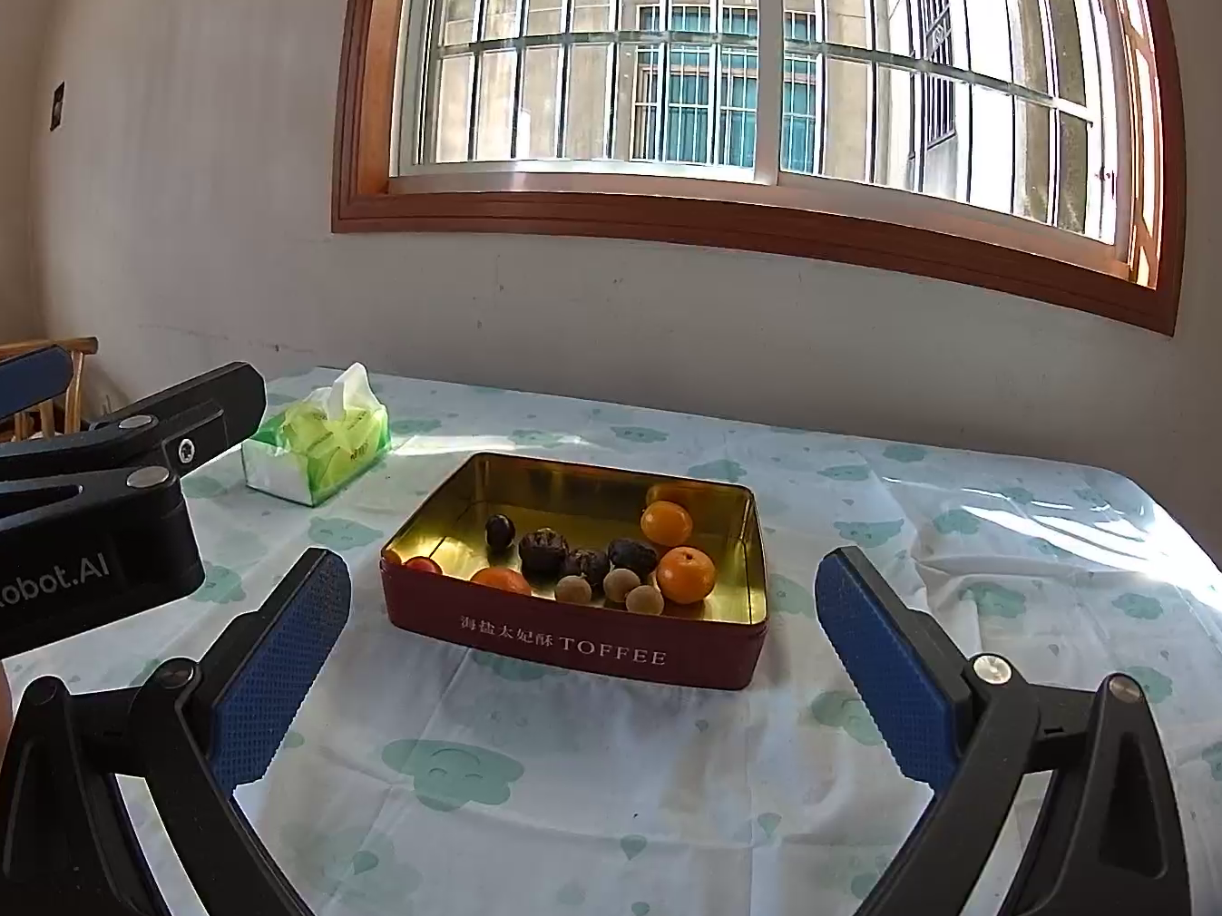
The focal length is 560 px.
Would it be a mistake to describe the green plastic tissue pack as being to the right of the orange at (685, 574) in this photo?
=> yes
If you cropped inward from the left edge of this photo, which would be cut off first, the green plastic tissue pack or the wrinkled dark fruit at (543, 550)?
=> the green plastic tissue pack
